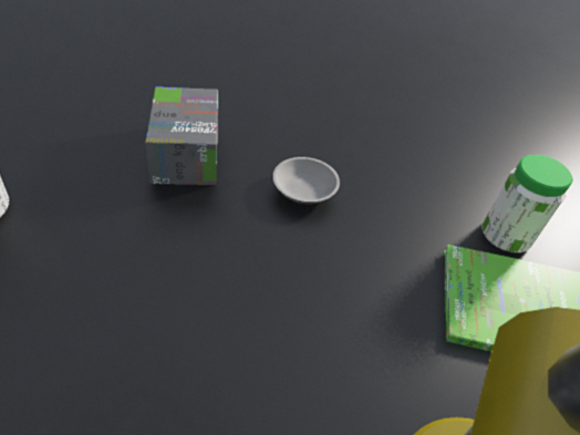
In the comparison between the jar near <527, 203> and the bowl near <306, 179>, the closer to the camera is the jar.
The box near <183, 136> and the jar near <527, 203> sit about 385 mm from each other.
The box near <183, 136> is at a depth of 591 mm.
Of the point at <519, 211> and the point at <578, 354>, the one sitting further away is the point at <519, 211>.
